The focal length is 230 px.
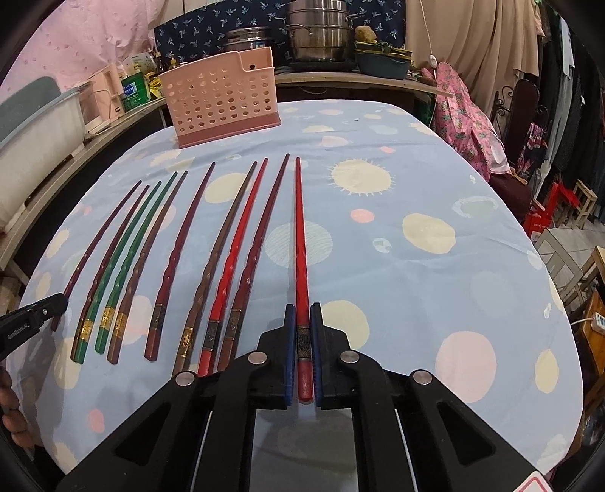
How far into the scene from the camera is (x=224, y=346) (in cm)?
12.2

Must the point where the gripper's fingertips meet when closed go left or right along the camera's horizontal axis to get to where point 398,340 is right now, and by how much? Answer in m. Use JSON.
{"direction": "right", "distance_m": 0.052}

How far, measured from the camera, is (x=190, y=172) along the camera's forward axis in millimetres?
263

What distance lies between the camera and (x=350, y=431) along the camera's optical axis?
8.9 centimetres

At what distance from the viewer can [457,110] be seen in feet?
2.267

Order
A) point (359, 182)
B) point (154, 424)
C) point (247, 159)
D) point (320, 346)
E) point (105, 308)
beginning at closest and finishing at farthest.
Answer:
1. point (154, 424)
2. point (320, 346)
3. point (105, 308)
4. point (359, 182)
5. point (247, 159)

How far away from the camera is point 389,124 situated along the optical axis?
33.4 cm

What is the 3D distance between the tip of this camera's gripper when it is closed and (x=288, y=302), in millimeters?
17

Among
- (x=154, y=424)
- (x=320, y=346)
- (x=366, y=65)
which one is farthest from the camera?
(x=366, y=65)

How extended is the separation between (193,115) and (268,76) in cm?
13.7

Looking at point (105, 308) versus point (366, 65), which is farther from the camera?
point (366, 65)

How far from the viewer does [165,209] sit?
214mm

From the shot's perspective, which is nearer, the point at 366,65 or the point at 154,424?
the point at 154,424

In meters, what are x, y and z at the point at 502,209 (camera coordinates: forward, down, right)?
(0.184, -0.049, 0.217)

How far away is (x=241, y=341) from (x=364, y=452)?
100mm

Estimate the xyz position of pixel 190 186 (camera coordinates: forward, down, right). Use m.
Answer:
(0.240, -0.078, -0.132)

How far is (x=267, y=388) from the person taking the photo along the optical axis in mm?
64

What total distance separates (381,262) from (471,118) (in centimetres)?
103.0

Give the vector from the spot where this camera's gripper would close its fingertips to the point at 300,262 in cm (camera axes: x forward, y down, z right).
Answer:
(2.5, -3.1, -0.3)

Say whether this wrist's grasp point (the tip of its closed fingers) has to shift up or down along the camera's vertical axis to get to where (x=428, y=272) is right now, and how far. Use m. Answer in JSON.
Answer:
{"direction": "up", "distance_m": 0.024}

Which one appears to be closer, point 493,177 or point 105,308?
point 105,308

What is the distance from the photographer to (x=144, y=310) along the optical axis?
140 mm

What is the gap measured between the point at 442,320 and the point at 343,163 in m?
0.189

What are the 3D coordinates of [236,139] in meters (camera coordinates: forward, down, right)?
(0.322, -0.178, -0.104)

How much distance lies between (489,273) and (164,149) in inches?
19.79

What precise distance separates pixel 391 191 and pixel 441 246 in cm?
7.4

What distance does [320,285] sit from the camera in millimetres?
148
